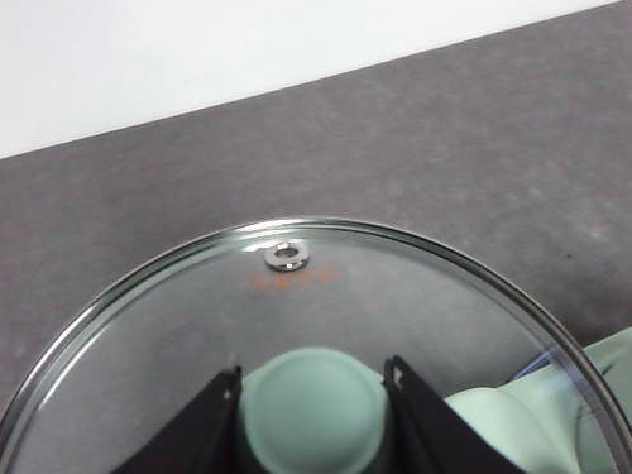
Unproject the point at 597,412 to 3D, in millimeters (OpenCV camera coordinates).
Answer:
(71, 45, 146)

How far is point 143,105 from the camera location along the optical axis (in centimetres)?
54.2

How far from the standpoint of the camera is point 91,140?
53.9 centimetres

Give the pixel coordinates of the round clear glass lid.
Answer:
(316, 305)

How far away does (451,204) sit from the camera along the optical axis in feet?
1.686

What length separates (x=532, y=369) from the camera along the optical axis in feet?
0.515

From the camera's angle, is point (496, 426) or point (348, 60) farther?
point (348, 60)

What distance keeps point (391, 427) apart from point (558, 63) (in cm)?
64.1

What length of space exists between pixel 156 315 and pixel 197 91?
0.436m

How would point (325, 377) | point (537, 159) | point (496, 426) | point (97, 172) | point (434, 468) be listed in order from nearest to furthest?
point (434, 468), point (325, 377), point (496, 426), point (97, 172), point (537, 159)

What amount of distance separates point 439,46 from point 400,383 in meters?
0.616

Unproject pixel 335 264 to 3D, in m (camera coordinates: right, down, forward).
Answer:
(0.006, 0.008, 0.171)

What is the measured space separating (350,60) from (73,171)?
301 millimetres

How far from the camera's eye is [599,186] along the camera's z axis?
1.758 ft

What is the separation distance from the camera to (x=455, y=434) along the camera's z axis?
8.7 centimetres

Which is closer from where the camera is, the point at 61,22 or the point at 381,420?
the point at 381,420

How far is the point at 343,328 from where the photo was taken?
0.163 meters

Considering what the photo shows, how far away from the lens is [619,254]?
49.0cm
